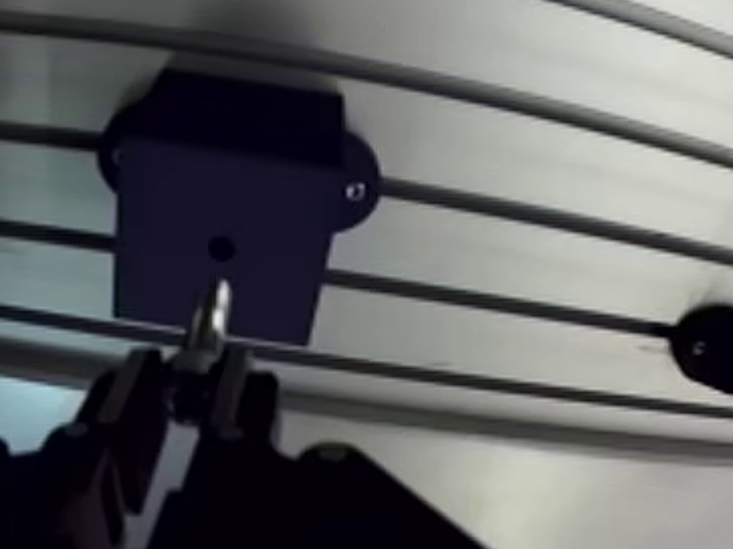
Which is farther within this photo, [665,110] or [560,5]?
[665,110]

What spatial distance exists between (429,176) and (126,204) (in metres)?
0.134

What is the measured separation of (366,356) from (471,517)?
0.453 ft

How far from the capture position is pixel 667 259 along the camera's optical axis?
14.12 inches

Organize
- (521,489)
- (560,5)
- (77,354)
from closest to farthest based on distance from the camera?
(560,5) → (77,354) → (521,489)

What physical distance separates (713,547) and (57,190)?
1.553ft

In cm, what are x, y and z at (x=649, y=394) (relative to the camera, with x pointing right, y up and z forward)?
(15.8, -6.6, 40.8)

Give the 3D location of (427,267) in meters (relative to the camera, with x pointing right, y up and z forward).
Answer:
(0.028, 0.003, 0.355)

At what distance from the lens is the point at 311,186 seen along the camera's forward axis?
0.252m

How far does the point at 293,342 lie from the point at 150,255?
6.2cm

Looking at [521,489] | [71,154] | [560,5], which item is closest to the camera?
[560,5]

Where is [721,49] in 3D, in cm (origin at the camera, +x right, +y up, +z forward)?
(15.7, 10.0, 30.6)

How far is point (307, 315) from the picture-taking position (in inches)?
10.98

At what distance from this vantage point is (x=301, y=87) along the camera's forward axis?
0.997 feet

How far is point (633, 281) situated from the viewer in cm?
36.5

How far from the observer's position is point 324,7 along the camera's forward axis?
0.286 m

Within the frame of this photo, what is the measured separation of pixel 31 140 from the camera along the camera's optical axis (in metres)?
0.312

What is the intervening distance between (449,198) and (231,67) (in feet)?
0.366

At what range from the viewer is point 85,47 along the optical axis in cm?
28.8

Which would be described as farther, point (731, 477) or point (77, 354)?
point (731, 477)

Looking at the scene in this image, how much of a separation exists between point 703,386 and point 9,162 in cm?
37.8

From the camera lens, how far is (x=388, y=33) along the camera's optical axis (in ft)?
0.961

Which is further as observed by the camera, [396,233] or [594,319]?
[594,319]
